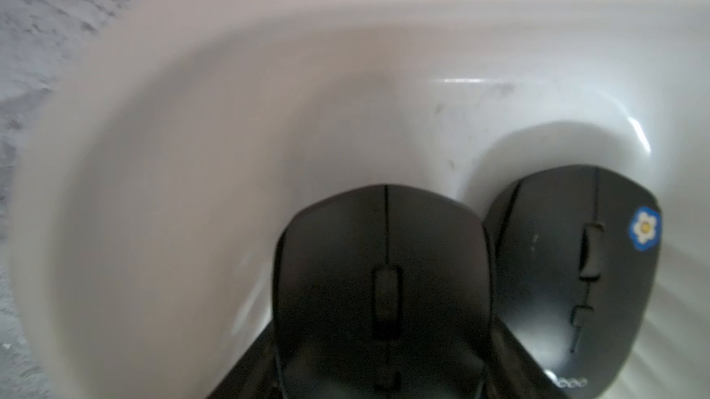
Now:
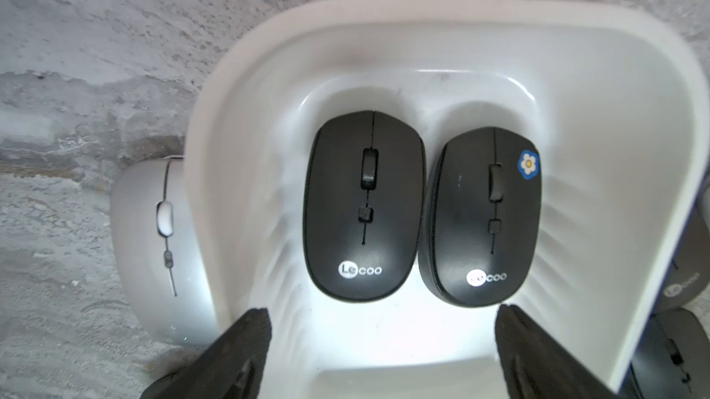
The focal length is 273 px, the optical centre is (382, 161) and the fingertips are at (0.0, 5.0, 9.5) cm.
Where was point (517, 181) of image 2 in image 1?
[624, 253]
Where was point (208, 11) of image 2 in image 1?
out of view
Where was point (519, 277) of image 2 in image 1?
[603, 381]
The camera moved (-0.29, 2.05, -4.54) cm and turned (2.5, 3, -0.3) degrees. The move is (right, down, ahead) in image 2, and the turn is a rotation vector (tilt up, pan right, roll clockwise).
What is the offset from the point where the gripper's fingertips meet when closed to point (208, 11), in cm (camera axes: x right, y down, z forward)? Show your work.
Same point in image 1: out of view, so can't triangulate
Depth ≈ 11.9 cm
Right of the camera ≈ -7.6 cm
Down from the camera ≈ -6.1 cm
Offset = (right, down, depth) - fingertips = (-7.6, -6.1, 11.9) - (0.0, 5.0, 9.5) = (-7.6, -11.1, 2.4) cm
Is that point where the fingertips would close? no
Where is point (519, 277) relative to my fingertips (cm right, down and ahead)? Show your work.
Same point in image 1: (603, 381)
Lens distortion: small
Corrected for the turn = (603, 381) rotated by (-2.5, -3, 0.3) degrees = (587, 393)
Parallax in y = 393 - 277 = 116 px
Pixels from centre = 393 - 161 = 232 px
Depth = (focal length · move down - pixels from centre · move ahead) / parallax = (273 · 2.05 - 232 · (-4.54)) / 116 = (559.65 - (-1053.28)) / 116 = 1612.93 / 116 = 13.9 cm
Right of the camera ≈ 7.0 cm
Down from the camera ≈ 5.5 cm
Offset = (right, down, depth) - fingertips = (7.0, 5.5, 13.9) - (0.0, 5.0, 9.5) = (7.0, 0.5, 4.4) cm
Is that point where the fingertips would close? no
